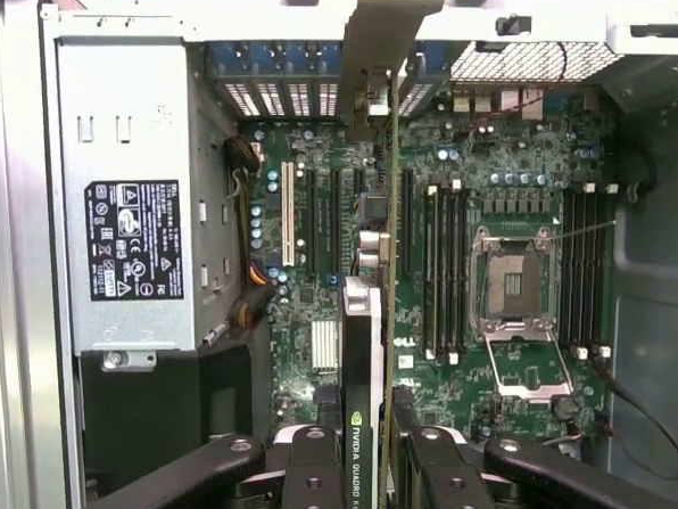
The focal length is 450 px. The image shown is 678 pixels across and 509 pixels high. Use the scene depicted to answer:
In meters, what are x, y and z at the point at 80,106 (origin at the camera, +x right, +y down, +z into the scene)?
(-0.137, -0.078, 0.236)

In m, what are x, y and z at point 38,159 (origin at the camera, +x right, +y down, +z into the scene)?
(-0.270, -0.085, 0.399)

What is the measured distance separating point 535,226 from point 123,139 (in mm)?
330

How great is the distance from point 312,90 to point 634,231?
0.294 m

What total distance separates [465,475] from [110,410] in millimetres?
224

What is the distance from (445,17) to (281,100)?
0.444 feet

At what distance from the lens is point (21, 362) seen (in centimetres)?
40.2

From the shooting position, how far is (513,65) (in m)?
0.317

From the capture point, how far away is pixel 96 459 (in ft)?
0.814

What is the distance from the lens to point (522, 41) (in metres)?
0.239

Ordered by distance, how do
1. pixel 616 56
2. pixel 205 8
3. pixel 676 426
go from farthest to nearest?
pixel 676 426 → pixel 616 56 → pixel 205 8

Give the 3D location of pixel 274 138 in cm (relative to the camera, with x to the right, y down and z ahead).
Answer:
(-5.5, -9.9, 38.3)

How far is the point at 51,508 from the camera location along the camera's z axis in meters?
0.404

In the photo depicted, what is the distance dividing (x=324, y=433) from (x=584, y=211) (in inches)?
14.51

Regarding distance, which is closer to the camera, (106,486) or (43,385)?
(106,486)

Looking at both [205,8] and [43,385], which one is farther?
[43,385]

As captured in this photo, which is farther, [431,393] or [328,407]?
[431,393]

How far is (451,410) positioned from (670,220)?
234 mm

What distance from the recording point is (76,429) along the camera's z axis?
243mm

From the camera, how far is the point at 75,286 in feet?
0.786

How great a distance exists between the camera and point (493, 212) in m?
0.392

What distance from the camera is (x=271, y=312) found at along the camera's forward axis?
38.7cm

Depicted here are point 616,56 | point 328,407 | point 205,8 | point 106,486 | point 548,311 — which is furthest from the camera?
point 548,311
